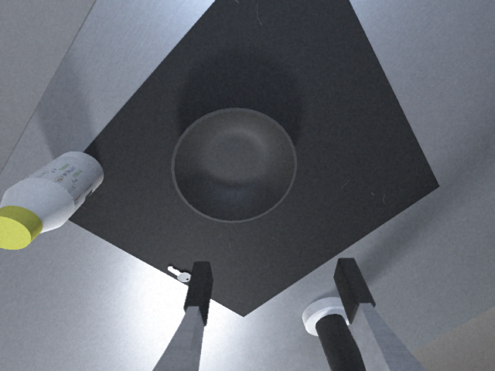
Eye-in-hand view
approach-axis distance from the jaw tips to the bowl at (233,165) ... 14.4 cm
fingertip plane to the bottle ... 5.2 cm
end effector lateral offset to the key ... 11.6 cm to the left
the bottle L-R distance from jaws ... 17.3 cm to the left
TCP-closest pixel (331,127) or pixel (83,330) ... Pixel (331,127)
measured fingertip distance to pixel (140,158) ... 19.1 cm
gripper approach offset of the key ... 12.1 cm
